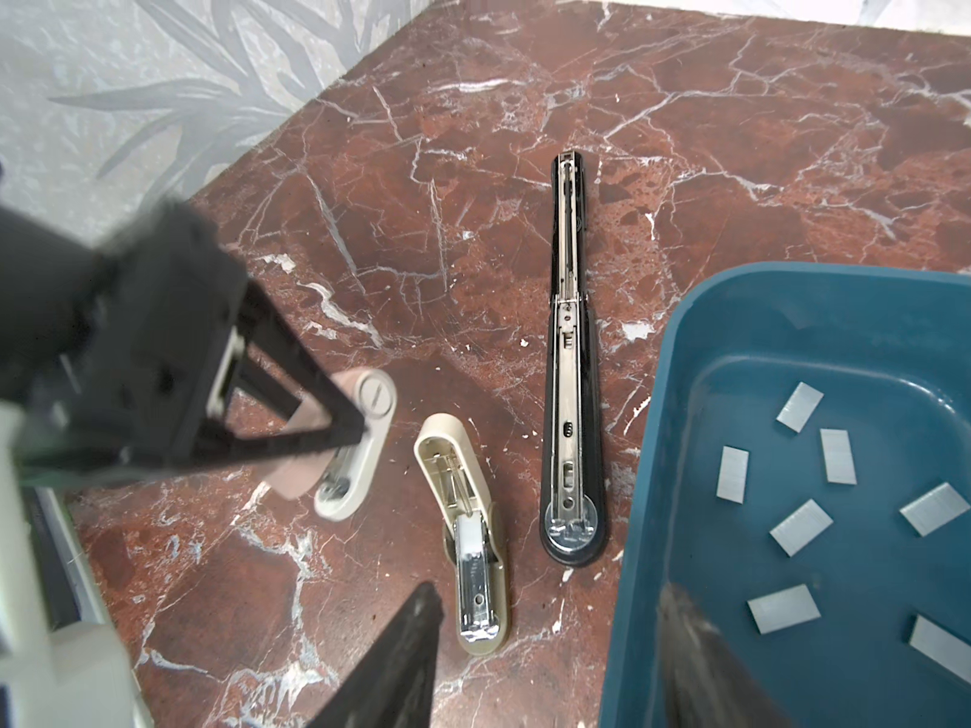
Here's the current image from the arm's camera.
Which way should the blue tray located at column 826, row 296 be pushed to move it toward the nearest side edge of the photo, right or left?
right
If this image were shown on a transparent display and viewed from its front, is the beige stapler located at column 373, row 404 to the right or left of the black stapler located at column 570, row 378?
left
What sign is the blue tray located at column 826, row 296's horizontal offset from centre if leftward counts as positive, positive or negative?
negative
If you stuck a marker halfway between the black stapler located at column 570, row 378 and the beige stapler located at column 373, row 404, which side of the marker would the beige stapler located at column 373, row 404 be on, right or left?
left
